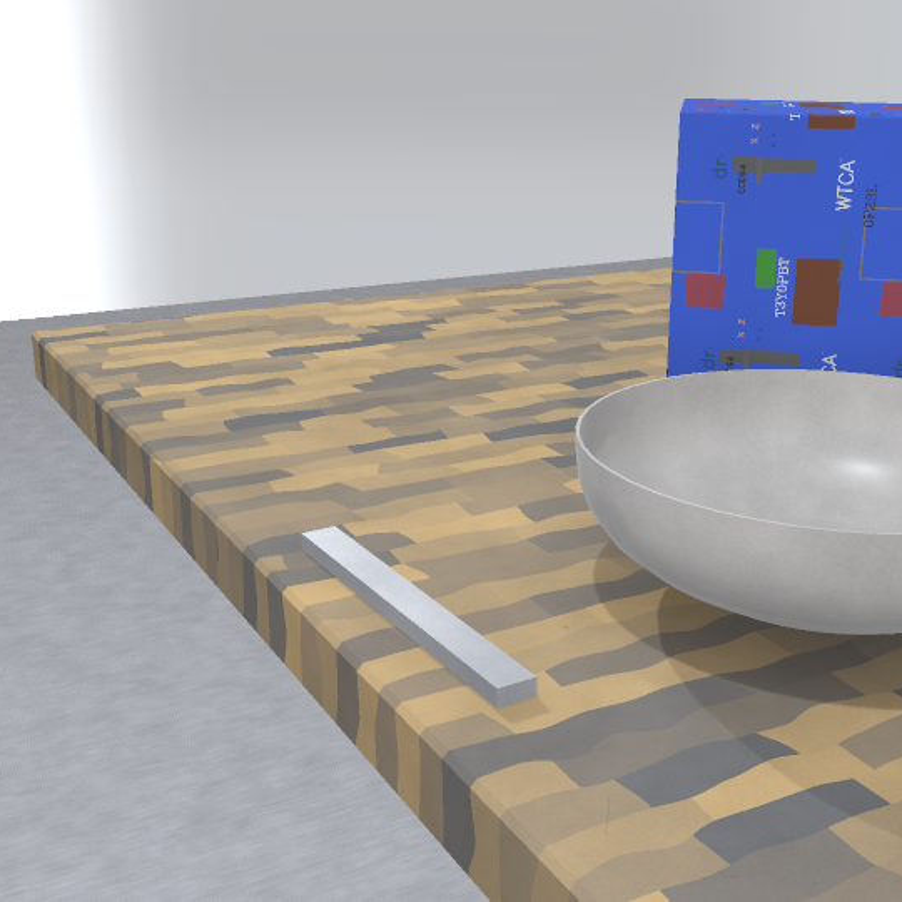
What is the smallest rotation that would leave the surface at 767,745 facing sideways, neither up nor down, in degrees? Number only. 90
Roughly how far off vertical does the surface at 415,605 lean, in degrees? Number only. 90
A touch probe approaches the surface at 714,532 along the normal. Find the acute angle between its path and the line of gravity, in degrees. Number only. 87
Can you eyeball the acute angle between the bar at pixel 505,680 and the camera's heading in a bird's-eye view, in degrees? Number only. 30
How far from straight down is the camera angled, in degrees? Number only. 71
